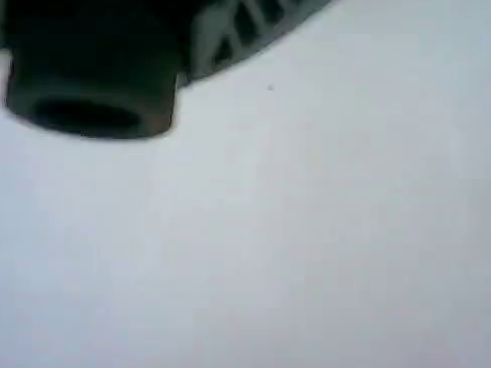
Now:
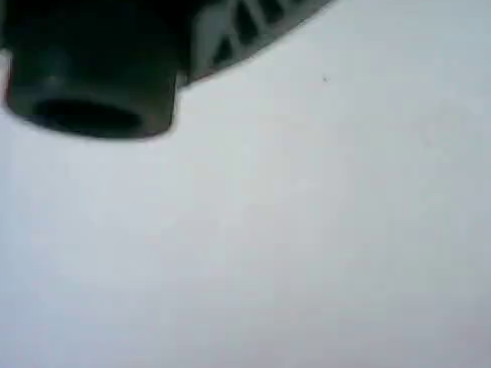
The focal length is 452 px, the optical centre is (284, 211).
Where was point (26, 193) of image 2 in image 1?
[43, 154]
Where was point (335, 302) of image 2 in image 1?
[362, 299]
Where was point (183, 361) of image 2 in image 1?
[202, 340]
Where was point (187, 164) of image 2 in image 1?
[220, 141]
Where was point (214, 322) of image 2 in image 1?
[236, 306]
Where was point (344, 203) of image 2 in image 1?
[385, 201]
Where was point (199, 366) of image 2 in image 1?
[218, 346]
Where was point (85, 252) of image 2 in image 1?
[105, 224]
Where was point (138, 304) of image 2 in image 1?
[159, 281]
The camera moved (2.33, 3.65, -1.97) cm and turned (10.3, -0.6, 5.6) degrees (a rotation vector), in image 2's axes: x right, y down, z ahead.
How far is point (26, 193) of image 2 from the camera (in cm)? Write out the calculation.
Match in image 1: (43, 154)
Lens distortion: small
Corrected for the turn = (43, 154) rotated by (-10.3, 0.6, -5.6) degrees = (49, 259)
Parallax in y = 259 - 193 = 66 px
Pixels from centre = 259 - 211 = 48 px
Depth = (focal length * move down - pixels from centre * move ahead) / parallax = (452 * 3.65 - 48 * (-1.97)) / 66 = (1649.8 - (-94.56)) / 66 = 1744.36 / 66 = 26.4 cm
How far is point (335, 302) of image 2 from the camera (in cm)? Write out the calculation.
Match in image 1: (362, 299)
Lens distortion: small
Corrected for the turn = (362, 299) rotated by (-10.3, 0.6, -5.6) degrees = (384, 379)
Parallax in y = 379 - 302 = 77 px
Pixels from centre = 379 - 211 = 168 px
Depth = (focal length * move down - pixels from centre * move ahead) / parallax = (452 * 3.65 - 168 * (-1.97)) / 77 = (1649.8 - (-330.96)) / 77 = 1980.76 / 77 = 25.7 cm
